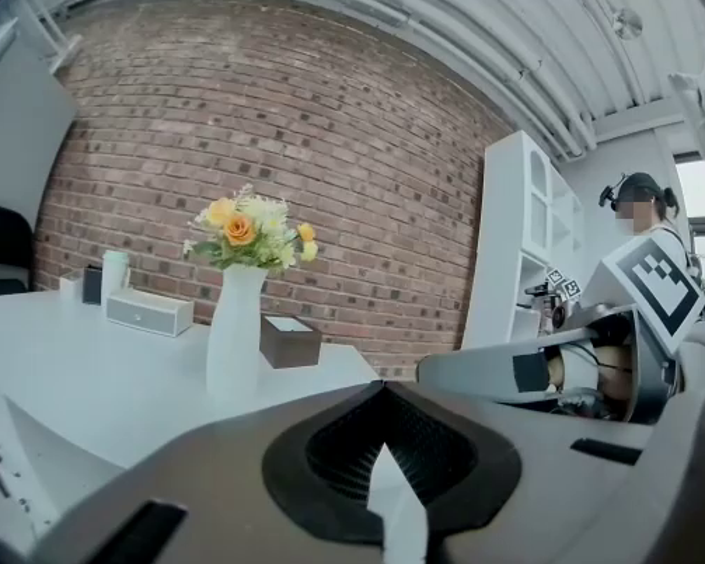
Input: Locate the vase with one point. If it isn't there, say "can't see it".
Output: (x=236, y=334)
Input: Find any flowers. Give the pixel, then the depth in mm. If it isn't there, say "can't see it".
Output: (x=251, y=229), 273 millimeters
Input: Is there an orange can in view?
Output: No.
